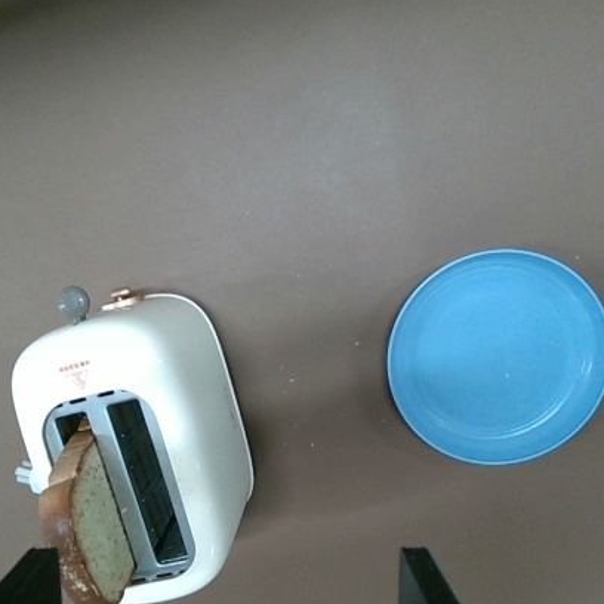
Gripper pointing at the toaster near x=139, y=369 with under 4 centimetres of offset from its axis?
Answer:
no
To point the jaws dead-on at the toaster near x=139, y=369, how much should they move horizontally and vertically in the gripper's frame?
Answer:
8.1 centimetres left, 2.2 centimetres up
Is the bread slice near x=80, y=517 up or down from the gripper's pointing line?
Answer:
down
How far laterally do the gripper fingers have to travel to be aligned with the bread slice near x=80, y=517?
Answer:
11.1 centimetres left
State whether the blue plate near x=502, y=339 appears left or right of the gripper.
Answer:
right
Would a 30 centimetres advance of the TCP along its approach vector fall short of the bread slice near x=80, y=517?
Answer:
no
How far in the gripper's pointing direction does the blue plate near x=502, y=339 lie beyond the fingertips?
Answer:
about 37.1 centimetres
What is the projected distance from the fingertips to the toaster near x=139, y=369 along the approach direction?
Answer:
about 24.4 centimetres
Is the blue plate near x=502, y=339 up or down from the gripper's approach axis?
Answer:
up
